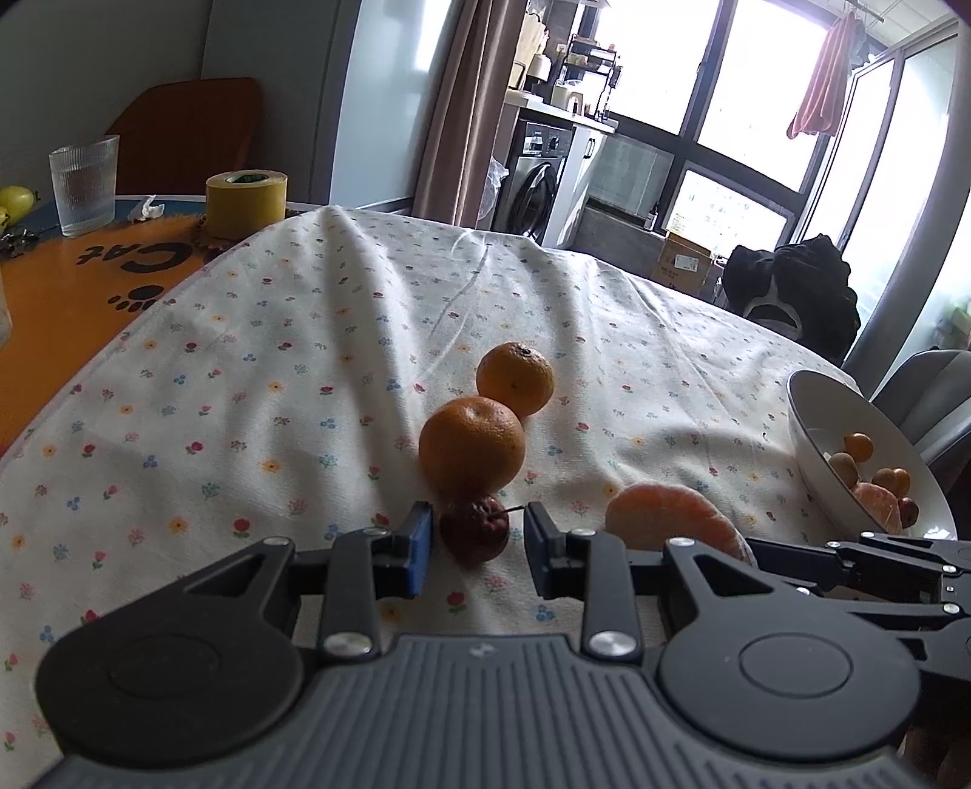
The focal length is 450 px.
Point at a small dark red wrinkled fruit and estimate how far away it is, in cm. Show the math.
Location: (473, 530)
Opposite edges: (443, 541), (509, 524)
Apparent span = √((509 − 443)² + (541 − 524)²) = 68 px
Physical span ≈ 2.4 cm
Depth = focal length × physical span ÷ apparent span = 450 × 2.4 ÷ 68 = 15.9 cm
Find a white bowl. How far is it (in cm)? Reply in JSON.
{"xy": [827, 409], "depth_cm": 30.2}
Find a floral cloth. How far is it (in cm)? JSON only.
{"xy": [267, 401], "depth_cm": 19.7}
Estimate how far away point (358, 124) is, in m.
0.769
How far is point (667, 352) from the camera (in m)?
0.338
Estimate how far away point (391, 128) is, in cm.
86.0
